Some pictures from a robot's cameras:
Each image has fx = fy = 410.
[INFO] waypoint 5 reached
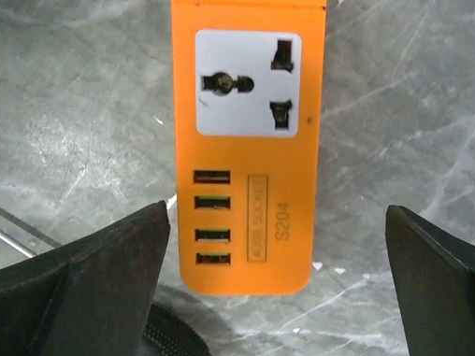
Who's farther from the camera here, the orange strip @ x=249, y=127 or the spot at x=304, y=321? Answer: The spot at x=304, y=321
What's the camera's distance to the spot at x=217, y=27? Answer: 12.7 centimeters
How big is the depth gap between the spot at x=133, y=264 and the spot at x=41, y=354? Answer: 4.5 centimeters
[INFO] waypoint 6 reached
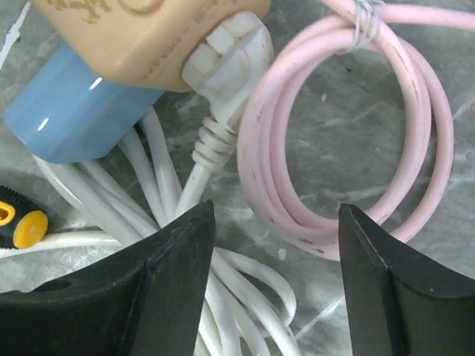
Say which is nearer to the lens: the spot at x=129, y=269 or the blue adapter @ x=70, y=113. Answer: The spot at x=129, y=269
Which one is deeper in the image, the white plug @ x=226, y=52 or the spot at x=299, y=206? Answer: The spot at x=299, y=206
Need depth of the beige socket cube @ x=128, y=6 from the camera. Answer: 11.5 centimeters
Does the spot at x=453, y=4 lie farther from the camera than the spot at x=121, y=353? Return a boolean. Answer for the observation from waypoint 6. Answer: True
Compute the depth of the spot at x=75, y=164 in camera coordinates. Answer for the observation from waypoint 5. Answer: 17.7 centimeters
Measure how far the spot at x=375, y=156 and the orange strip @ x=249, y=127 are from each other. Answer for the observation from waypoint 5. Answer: 6.5 centimeters
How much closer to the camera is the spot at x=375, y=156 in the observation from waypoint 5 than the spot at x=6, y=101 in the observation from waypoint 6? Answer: 4.1 centimeters
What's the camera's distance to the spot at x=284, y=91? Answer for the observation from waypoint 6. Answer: 14.1 centimeters
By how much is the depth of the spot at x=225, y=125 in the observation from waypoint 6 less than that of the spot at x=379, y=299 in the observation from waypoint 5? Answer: 4.3 centimeters
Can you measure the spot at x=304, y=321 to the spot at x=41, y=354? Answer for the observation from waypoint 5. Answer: 13.6 centimeters
